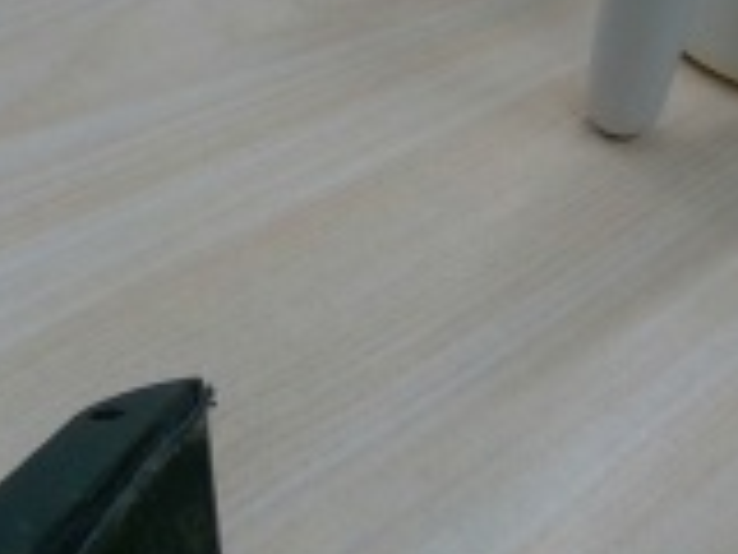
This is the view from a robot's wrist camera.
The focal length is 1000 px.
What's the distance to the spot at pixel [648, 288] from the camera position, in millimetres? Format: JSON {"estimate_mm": 192}
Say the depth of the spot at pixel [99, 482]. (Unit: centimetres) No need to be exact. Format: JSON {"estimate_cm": 8}
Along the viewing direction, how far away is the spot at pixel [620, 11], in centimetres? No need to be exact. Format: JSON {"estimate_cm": 20}
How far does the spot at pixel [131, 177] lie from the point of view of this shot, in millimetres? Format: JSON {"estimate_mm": 208}
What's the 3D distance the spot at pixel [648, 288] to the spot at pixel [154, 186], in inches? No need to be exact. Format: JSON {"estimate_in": 4}
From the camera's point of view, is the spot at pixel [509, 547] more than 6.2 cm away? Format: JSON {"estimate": true}
